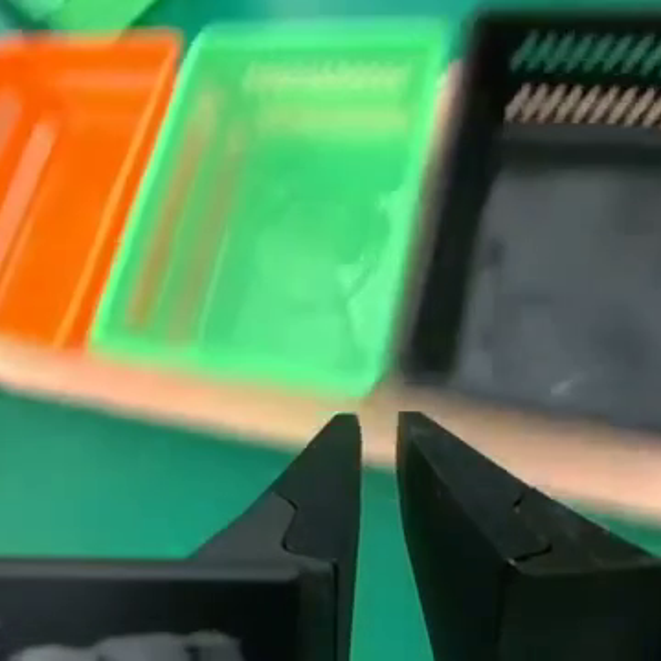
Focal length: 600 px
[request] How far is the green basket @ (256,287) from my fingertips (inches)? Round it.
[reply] Approx. 7 inches
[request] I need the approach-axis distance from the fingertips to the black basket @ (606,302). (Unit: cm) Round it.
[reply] Approx. 13 centimetres
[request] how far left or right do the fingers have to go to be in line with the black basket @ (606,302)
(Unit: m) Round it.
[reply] 0.10 metres to the right
